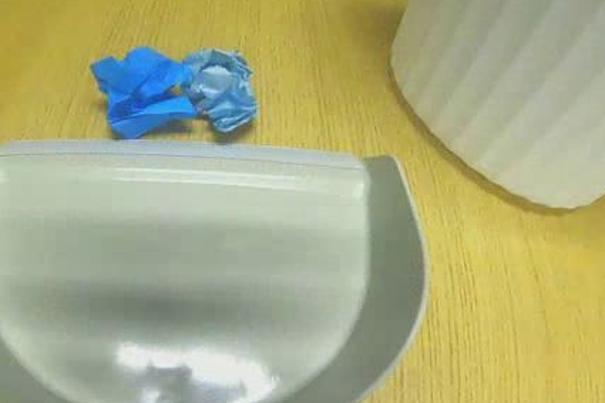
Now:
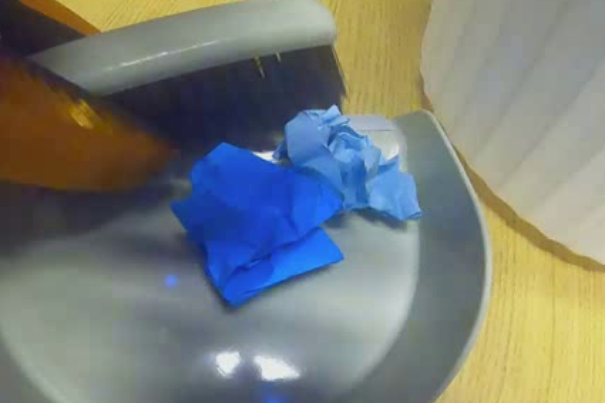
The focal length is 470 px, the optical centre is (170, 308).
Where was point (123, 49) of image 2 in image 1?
moved
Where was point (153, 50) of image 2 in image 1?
moved
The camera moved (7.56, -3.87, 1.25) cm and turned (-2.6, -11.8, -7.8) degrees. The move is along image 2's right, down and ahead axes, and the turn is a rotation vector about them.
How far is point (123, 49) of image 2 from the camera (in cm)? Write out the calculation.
Match in image 1: it moved, so can't triangulate
Estimated depth ≈ 11.9 cm
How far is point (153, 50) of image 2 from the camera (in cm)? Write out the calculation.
Match in image 1: it moved, so can't triangulate
Estimated depth ≈ 11.8 cm
